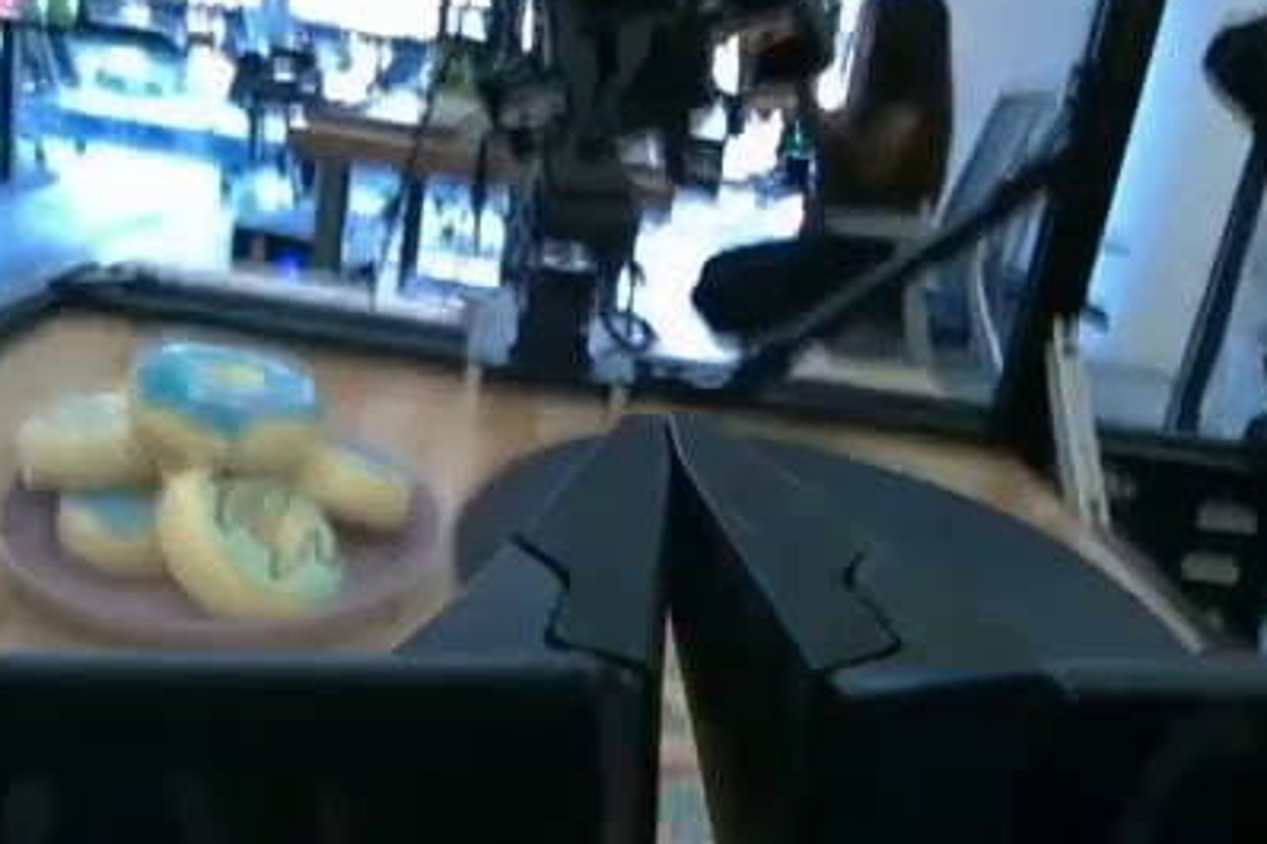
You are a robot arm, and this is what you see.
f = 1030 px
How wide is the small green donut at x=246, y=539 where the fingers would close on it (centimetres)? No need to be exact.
7 cm

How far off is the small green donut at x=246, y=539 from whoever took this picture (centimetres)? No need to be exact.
40 cm

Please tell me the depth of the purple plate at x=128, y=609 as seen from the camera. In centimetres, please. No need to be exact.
40 cm

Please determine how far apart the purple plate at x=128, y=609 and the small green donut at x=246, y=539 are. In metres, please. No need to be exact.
0.05 m

